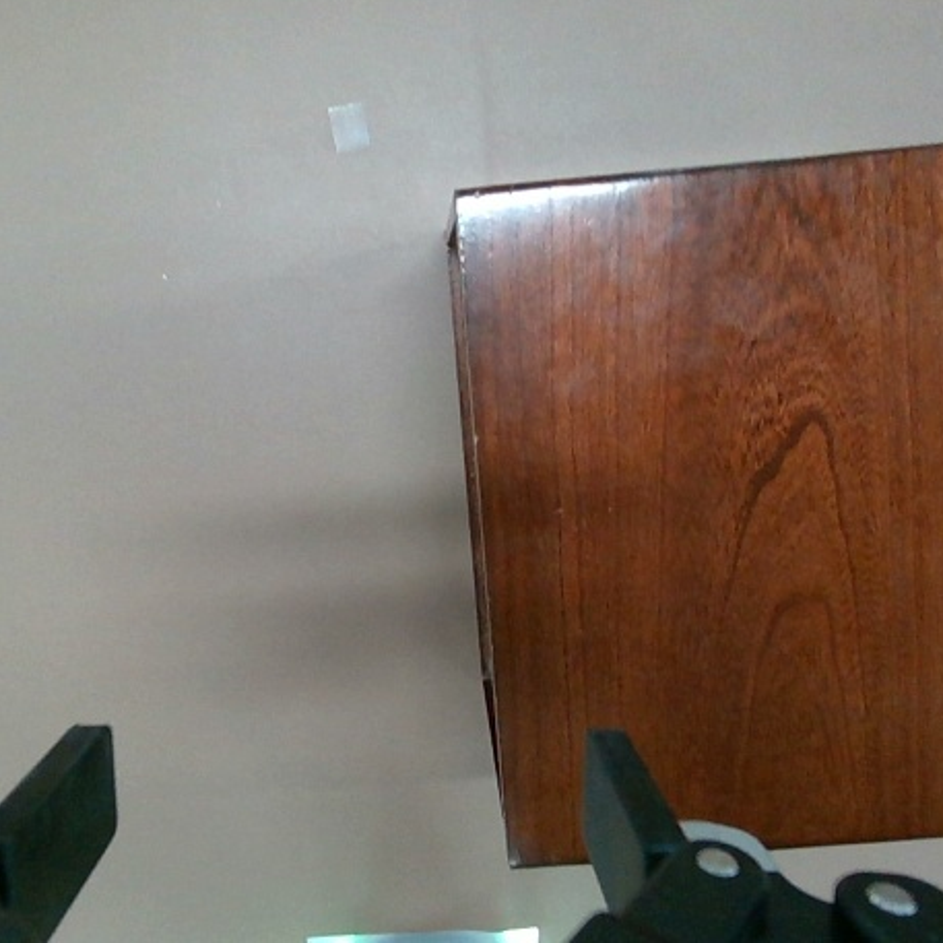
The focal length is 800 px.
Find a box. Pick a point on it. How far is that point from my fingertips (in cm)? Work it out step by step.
Where the fingertips would meet: at (350, 759), depth ≈ 16.4 cm
Box: at (745, 490), depth ≈ 37.6 cm
Ahead = object depth - fingertip depth = 37.6 - 16.4 = 21.2 cm
Right of the fingertips ≈ 17.3 cm
Down from the fingertips ≈ -4.7 cm
Straight-line distance = sqrt(ahead^2 + right^2 + down^2) = sqrt(21.2^2 + 17.3^2 + (-4.7)^2) = 27.8 cm
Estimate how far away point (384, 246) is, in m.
0.558
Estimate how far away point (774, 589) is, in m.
0.385
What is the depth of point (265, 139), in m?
0.547
